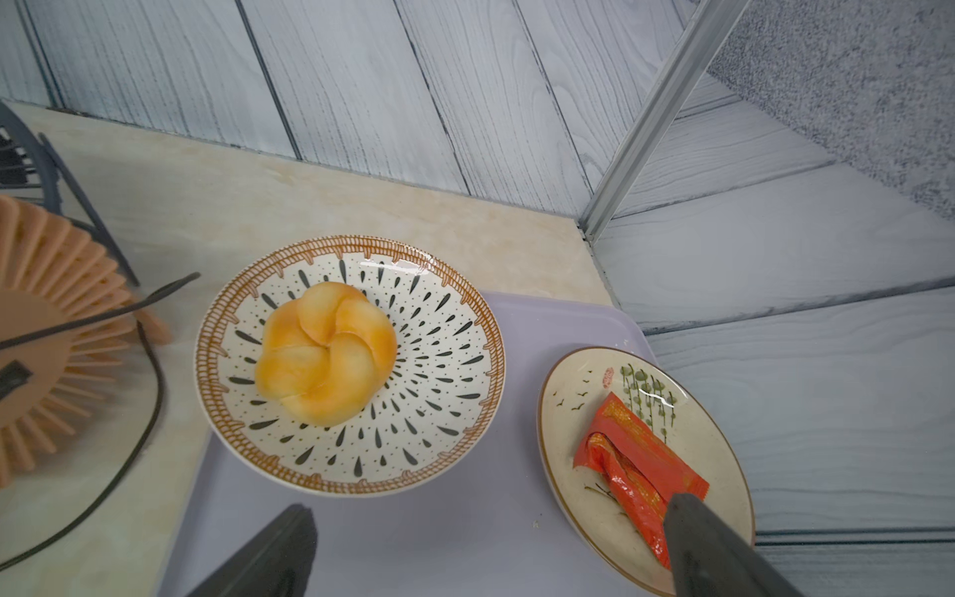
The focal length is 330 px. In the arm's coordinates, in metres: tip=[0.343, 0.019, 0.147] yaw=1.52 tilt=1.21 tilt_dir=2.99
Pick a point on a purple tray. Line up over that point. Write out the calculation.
Purple tray: pixel (466, 543)
Where the gripper would land: (413, 576)
Offset right in the picture ~ 0.030 m
Offset up in the picture ~ 0.018 m
Picture right, in the arm's axes = (cos(yaw), sin(yaw)) = (cos(1.52), sin(1.52)) = (0.051, 0.999)
Picture up, in the arm's axes = (-sin(yaw), cos(yaw)) = (-0.999, 0.051)
Move = offset right * picture right + offset up * picture up = 0.030 * (0.051, 0.999) + 0.018 * (-0.999, 0.051) = (-0.016, 0.031) m
Goal = tip + move = (0.343, 0.019) + (-0.016, 0.031) = (0.327, 0.050) m
Distance to move = sqrt((-0.016)**2 + 0.031**2) = 0.035 m
Lined up before moving (within 0.02 m)? 0.035 >= 0.02, so no
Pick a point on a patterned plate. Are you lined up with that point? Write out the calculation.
Patterned plate: pixel (445, 429)
Where the gripper would land: (413, 576)
Offset right in the picture ~ 0.008 m
Offset up in the picture ~ 0.075 m
Picture right, in the arm's axes = (cos(yaw), sin(yaw)) = (cos(1.52), sin(1.52)) = (0.051, 0.999)
Picture up, in the arm's axes = (-sin(yaw), cos(yaw)) = (-0.999, 0.051)
Move = offset right * picture right + offset up * picture up = 0.008 * (0.051, 0.999) + 0.075 * (-0.999, 0.051) = (-0.075, 0.012) m
Goal = tip + move = (0.343, 0.019) + (-0.075, 0.012) = (0.268, 0.031) m
Distance to move = sqrt((-0.075)**2 + 0.012**2) = 0.076 m
Lined up (within 0.02 m)? 0.076 >= 0.02, so no
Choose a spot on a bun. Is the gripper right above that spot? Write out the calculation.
Bun: pixel (325, 356)
Where the gripper would land: (413, 576)
Offset right in the picture ~ -0.075 m
Offset up in the picture ~ 0.097 m
Picture right, in the arm's axes = (cos(yaw), sin(yaw)) = (cos(1.52), sin(1.52)) = (0.051, 0.999)
Picture up, in the arm's axes = (-sin(yaw), cos(yaw)) = (-0.999, 0.051)
Move = offset right * picture right + offset up * picture up = -0.075 * (0.051, 0.999) + 0.097 * (-0.999, 0.051) = (-0.101, -0.070) m
Goal = tip + move = (0.343, 0.019) + (-0.101, -0.070) = (0.242, -0.051) m
Distance to move = sqrt((-0.101)**2 + (-0.070)**2) = 0.123 m
Lined up (within 0.02 m)? 0.123 >= 0.02, so no
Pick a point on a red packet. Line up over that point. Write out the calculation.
Red packet: pixel (634, 459)
Where the gripper would land: (413, 576)
Offset right in the picture ~ 0.149 m
Offset up in the picture ~ 0.069 m
Picture right, in the arm's axes = (cos(yaw), sin(yaw)) = (cos(1.52), sin(1.52)) = (0.051, 0.999)
Picture up, in the arm's axes = (-sin(yaw), cos(yaw)) = (-0.999, 0.051)
Move = offset right * picture right + offset up * picture up = 0.149 * (0.051, 0.999) + 0.069 * (-0.999, 0.051) = (-0.061, 0.152) m
Goal = tip + move = (0.343, 0.019) + (-0.061, 0.152) = (0.282, 0.171) m
Distance to move = sqrt((-0.061)**2 + 0.152**2) = 0.164 m
Lined up before moving (within 0.02 m)? 0.164 >= 0.02, so no
